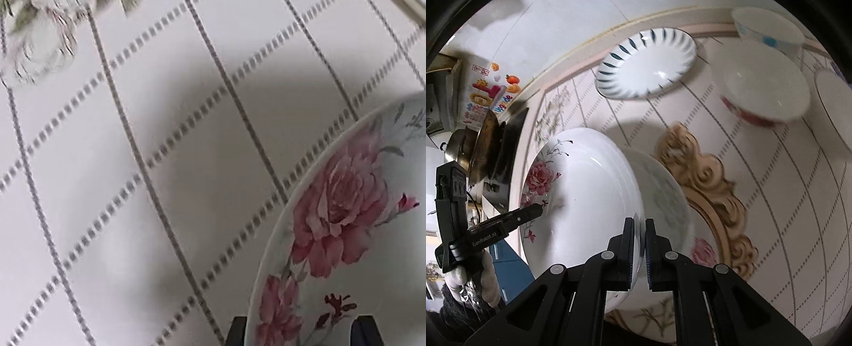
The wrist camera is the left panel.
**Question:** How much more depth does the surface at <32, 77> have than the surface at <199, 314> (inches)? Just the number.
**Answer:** 1.3

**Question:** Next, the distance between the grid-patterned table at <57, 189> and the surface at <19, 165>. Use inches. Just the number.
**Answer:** 1.1

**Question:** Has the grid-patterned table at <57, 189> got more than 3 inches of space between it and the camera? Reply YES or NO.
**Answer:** YES

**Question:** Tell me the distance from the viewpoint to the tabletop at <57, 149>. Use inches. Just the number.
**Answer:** 7.6

